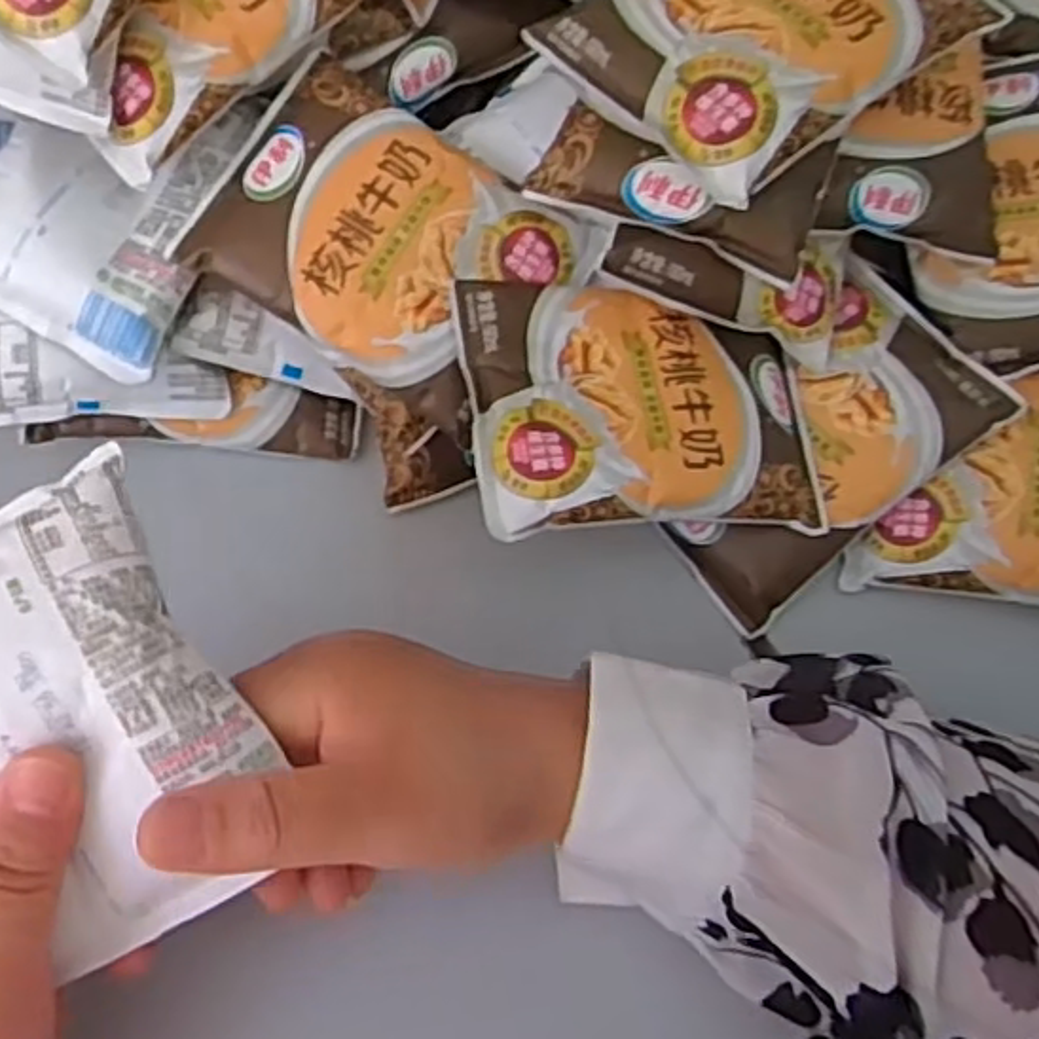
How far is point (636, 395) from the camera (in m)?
0.369
